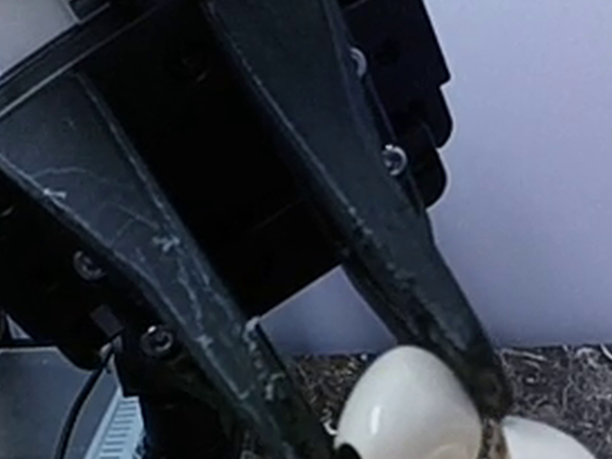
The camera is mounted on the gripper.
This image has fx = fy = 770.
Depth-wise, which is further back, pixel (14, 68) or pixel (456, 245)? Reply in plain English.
Pixel (456, 245) is the farther one.
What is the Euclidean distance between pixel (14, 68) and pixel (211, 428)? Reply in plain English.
It's about 47.2 centimetres.
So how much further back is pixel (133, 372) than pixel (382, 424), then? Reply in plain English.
Around 44.5 centimetres deeper.
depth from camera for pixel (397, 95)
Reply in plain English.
About 16.4 centimetres.
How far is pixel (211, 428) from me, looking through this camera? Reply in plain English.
Pixel (211, 428) sits about 57.5 centimetres away.
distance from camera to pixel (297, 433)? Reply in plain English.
Close to 8.2 centimetres.
